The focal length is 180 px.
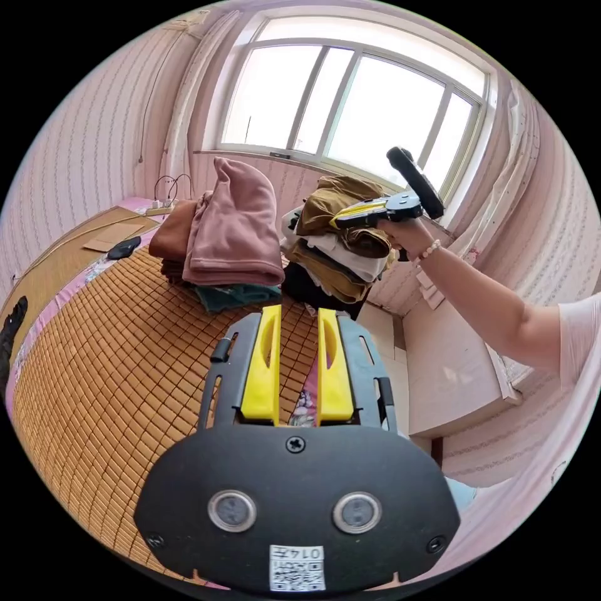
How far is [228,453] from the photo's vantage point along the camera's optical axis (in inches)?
1.60

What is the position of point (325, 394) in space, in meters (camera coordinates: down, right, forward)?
(0.036, 0.009, 0.067)

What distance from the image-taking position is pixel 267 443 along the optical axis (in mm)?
45

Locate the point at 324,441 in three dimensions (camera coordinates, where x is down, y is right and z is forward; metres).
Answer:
(0.043, 0.007, 0.046)

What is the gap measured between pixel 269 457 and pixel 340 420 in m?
0.031

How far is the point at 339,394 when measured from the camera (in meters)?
0.067

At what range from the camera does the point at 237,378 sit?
0.231ft

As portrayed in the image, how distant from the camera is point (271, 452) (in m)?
0.042

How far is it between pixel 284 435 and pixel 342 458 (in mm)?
20

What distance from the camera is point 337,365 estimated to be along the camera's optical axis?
78 mm

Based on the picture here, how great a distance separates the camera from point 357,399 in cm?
6.5

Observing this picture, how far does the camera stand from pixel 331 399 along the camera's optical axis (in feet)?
0.213

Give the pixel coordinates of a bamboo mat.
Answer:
(125,375)

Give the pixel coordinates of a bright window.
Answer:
(350,100)

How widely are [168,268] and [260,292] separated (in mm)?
251
